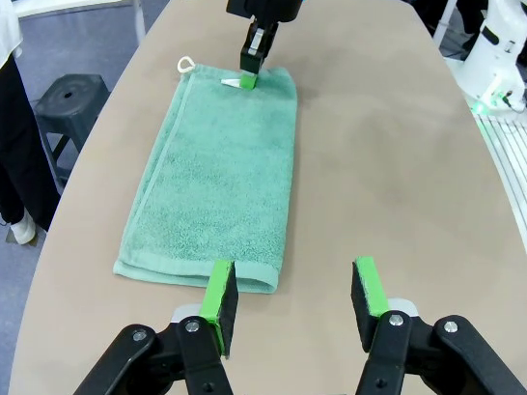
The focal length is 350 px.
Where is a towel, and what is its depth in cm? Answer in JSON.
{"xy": [210, 203], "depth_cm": 38.5}
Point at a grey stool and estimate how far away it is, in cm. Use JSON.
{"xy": [67, 111], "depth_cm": 107.8}
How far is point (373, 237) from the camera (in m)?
0.384
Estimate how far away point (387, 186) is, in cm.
42.9
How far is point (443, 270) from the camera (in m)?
0.365
